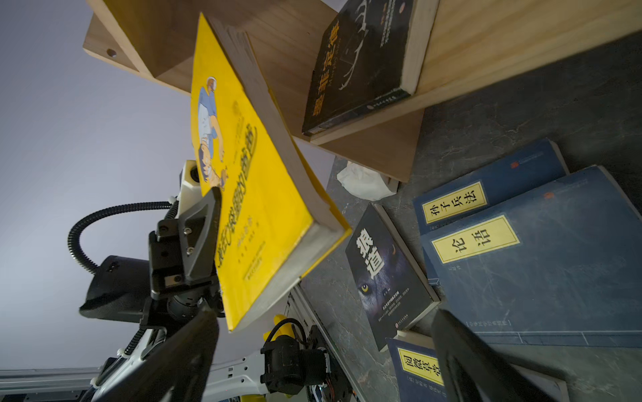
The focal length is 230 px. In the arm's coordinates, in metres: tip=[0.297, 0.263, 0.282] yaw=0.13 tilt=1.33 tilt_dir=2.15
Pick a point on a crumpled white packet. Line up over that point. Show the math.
Crumpled white packet: pixel (361, 181)
Going straight down, the gripper lands at: (574, 337)
Gap right in the image ≈ -0.199 m
Gap up in the image ≈ 0.279 m
Image right, in the arm's axes = (cos(yaw), sin(yaw)) = (cos(0.13), sin(0.13)) = (0.992, 0.130)
Image up, in the arm's axes = (-sin(yaw), cos(yaw)) = (-0.130, 0.992)
Move = gap right × image right + gap up × image up = -0.199 × (0.992, 0.130) + 0.279 × (-0.130, 0.992) = (-0.234, 0.251) m
New position = tip + move = (0.297, 0.263) + (-0.234, 0.251) = (0.063, 0.514) m
Length of the move = √((-0.234)² + 0.251²) = 0.343 m
Lined up before the move (within 0.02 m)? 0.343 ≥ 0.02, so no
